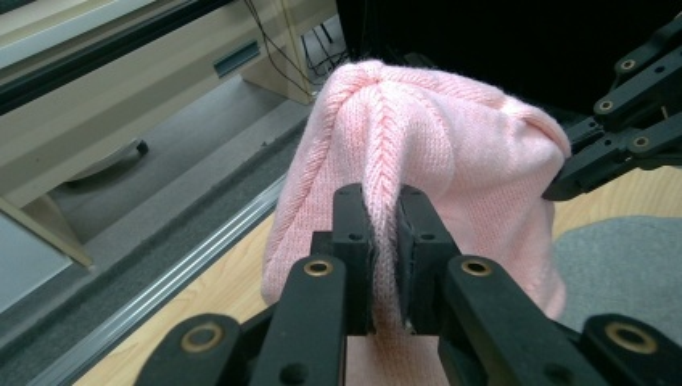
**Question:** Could you estimate how far the pink beanie at [427, 153] is from the camera (m)?
**Answer:** 0.11 m

**Question:** Estimate, in the real 3D scene, the distance from pixel [615, 301] to the pink beanie at [427, 153]. In m, please.
**Answer:** 0.35 m

**Question:** If you measured from the camera, would pixel [110, 221] or pixel [304, 50] be closer?
**Answer:** Pixel [110, 221]

